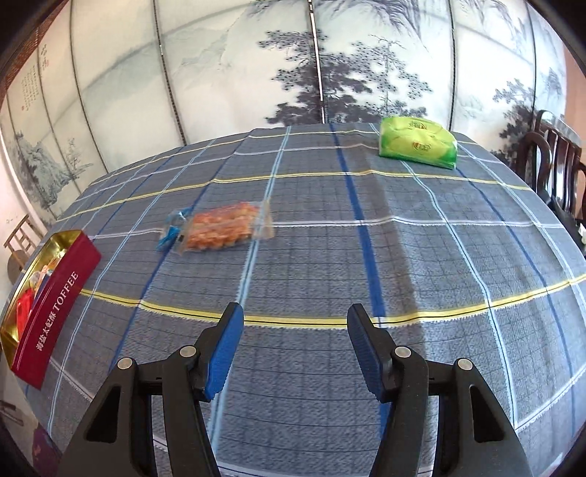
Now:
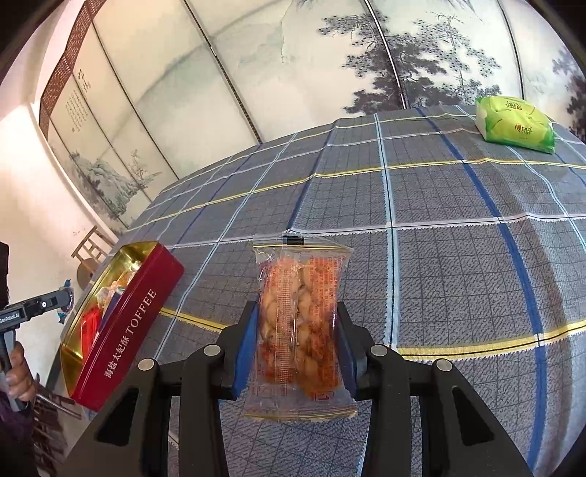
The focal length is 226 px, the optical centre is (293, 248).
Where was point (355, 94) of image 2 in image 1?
[278, 106]
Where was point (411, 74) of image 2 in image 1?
[336, 91]
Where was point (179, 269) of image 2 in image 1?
[97, 256]
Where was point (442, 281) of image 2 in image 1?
[288, 267]
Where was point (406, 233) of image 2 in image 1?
[269, 229]
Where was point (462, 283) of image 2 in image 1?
[306, 270]
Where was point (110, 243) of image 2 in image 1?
[39, 234]
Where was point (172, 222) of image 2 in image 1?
[95, 215]
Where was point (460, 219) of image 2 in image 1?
[322, 220]
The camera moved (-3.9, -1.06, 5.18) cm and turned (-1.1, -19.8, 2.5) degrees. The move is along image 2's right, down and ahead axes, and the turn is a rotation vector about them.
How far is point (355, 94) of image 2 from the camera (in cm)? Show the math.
In image 1: (278, 106)
Lens distortion: too large to triangulate
Estimated depth ≈ 51.4 cm
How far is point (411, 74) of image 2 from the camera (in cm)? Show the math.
In image 1: (336, 91)
Lens distortion: too large to triangulate
Estimated depth ≈ 41.2 cm
